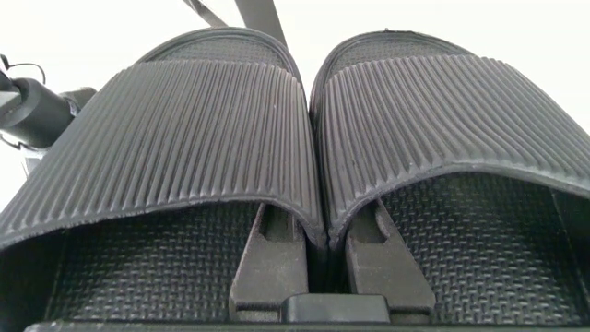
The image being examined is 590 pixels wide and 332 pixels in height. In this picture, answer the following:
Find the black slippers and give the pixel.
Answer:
[221,138]

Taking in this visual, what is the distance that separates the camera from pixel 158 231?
9.8 centimetres
